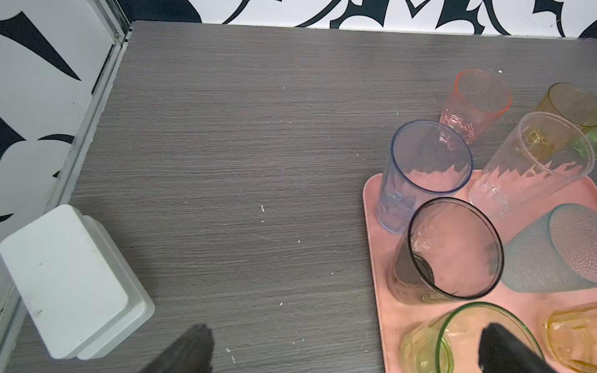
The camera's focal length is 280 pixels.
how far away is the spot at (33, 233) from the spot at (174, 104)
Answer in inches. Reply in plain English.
That's roughly 9.4 in.
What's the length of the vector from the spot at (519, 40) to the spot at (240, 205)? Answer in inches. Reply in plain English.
They're about 26.8 in apart.
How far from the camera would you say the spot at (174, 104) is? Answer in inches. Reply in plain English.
Maybe 19.3 in.
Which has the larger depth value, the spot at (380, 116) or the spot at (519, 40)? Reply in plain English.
I'd go with the spot at (519, 40).
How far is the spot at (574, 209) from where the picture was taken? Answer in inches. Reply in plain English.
The spot at (574, 209) sits about 9.9 in away.
